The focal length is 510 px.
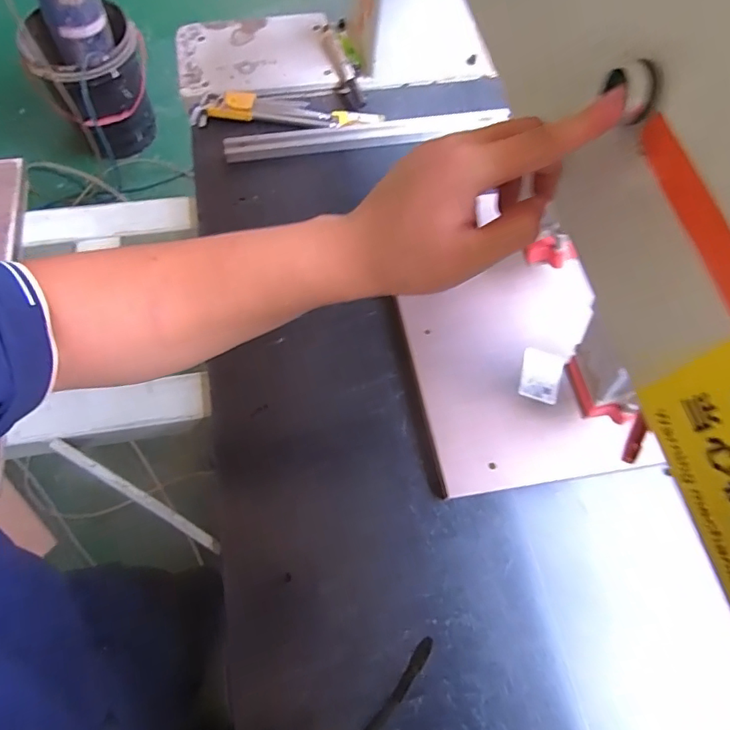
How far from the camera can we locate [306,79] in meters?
0.768

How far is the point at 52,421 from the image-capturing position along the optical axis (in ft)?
1.869

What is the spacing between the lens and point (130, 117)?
1.550m

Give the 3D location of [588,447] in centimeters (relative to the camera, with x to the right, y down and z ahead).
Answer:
(24.0, 8.8, 57.7)

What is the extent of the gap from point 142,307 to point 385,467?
34.9 cm

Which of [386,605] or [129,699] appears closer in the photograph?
[129,699]

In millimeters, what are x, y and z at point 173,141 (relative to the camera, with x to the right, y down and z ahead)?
(-730, -852, 1838)

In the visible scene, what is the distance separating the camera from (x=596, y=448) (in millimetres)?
577

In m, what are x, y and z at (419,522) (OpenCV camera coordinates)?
(0.056, 0.166, 0.552)

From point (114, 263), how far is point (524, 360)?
0.463 metres

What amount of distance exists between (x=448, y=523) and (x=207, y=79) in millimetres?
717

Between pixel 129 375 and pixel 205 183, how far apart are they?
496 millimetres

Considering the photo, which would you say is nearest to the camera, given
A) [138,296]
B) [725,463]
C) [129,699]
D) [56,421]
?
[725,463]

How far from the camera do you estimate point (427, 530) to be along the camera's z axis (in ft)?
1.801

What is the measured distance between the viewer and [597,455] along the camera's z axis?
0.574 meters

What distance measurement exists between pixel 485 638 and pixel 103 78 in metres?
1.643

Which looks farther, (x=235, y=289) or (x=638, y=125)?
(x=235, y=289)

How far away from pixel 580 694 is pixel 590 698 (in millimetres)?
15

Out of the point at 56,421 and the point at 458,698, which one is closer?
the point at 458,698

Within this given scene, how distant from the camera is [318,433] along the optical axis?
0.594m

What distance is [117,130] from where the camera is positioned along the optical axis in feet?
5.182

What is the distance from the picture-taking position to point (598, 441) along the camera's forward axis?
1.904 feet

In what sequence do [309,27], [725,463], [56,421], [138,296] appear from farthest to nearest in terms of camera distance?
[309,27]
[56,421]
[138,296]
[725,463]
